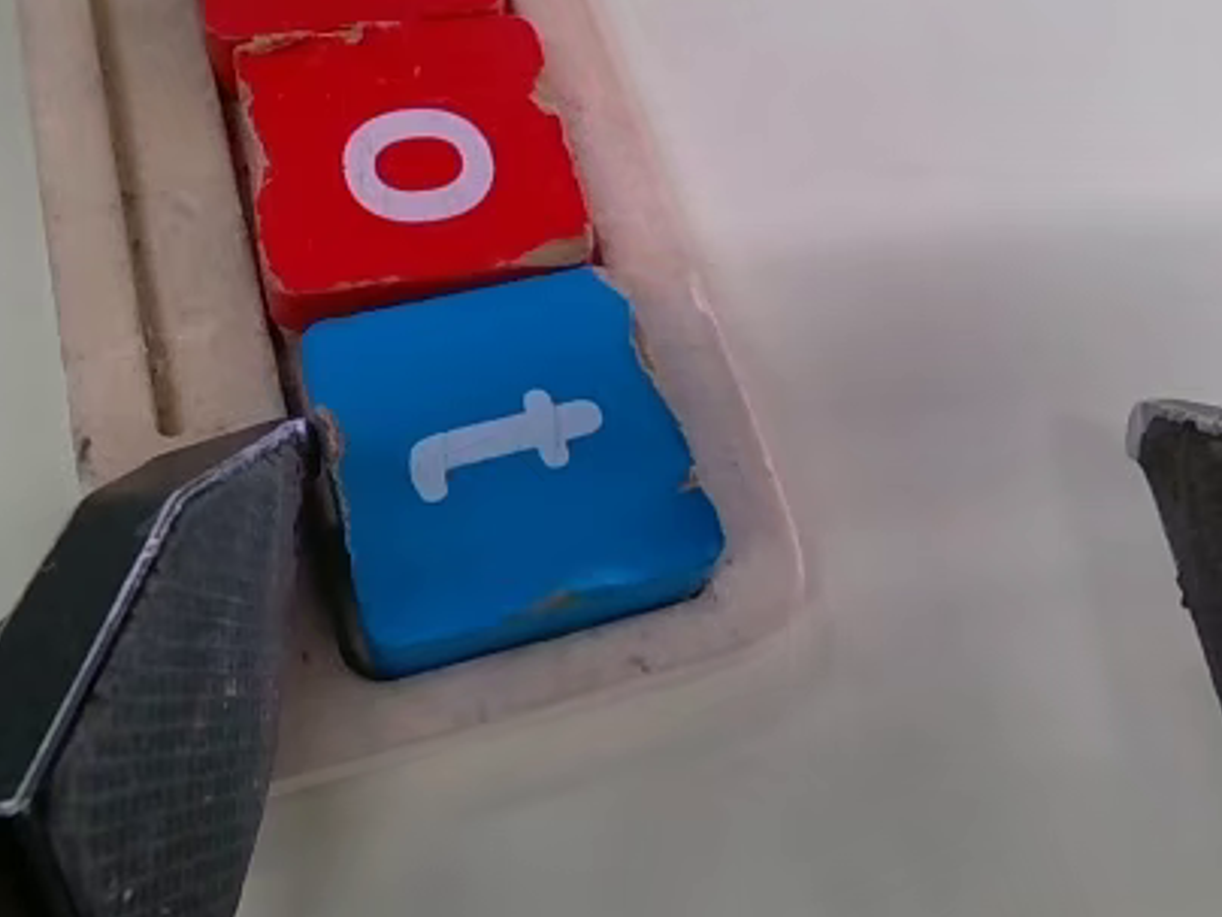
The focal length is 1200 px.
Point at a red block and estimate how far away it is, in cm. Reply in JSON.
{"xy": [415, 164], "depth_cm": 11.5}
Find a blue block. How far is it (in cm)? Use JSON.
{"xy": [521, 503], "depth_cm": 10.1}
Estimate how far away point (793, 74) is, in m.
0.140
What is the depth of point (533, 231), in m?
0.113
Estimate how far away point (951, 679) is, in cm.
10.7
